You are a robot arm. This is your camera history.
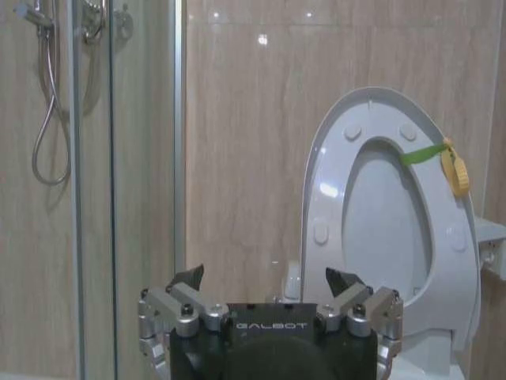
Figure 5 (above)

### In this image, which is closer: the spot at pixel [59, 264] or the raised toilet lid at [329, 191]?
raised toilet lid at [329, 191]

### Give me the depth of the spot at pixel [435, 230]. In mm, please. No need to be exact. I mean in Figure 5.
572

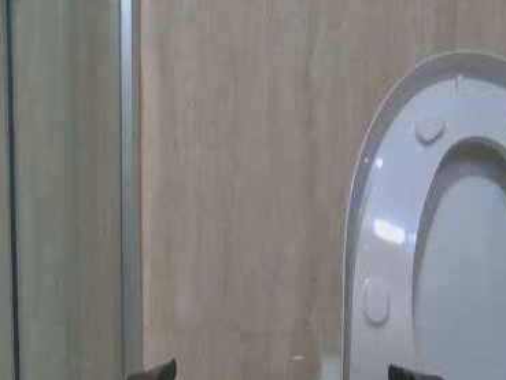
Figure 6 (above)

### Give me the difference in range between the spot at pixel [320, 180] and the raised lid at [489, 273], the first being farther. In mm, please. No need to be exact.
287

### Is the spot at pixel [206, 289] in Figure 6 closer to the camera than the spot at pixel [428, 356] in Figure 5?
No.

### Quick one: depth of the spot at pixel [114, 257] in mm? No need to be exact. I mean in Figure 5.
613

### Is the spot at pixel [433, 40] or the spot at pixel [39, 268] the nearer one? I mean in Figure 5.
spot at pixel [433, 40]

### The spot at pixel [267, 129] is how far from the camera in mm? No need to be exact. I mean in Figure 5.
921

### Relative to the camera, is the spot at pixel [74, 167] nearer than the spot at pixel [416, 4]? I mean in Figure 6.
Yes.

